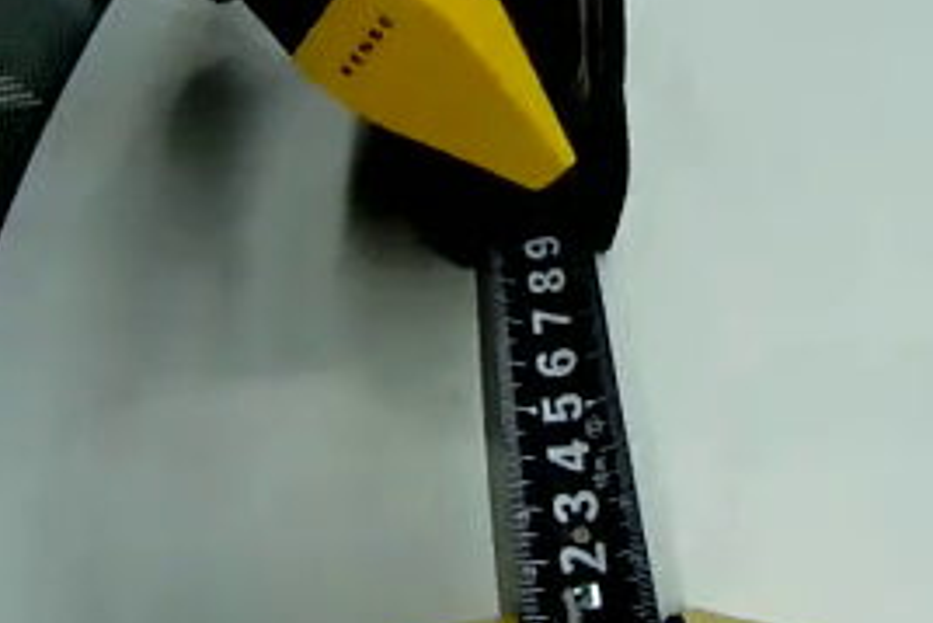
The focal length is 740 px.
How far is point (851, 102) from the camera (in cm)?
20.5
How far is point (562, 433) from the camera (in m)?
0.133
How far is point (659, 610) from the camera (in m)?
0.128
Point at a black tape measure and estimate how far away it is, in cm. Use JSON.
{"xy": [569, 520], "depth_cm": 12.4}
